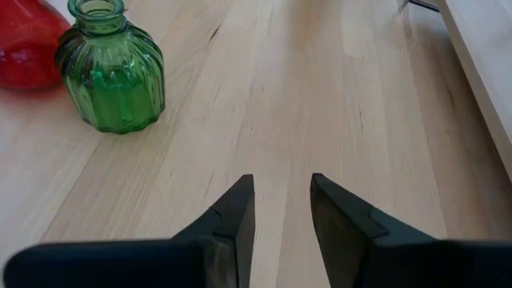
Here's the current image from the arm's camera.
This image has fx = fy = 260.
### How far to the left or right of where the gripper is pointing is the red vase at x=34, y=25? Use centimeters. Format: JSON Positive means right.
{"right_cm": -15.7}

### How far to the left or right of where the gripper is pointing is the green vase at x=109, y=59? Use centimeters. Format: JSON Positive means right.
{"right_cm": -9.7}

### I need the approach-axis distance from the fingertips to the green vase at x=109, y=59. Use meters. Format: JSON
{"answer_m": 0.065}

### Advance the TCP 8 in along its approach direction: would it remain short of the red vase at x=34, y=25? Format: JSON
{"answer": false}

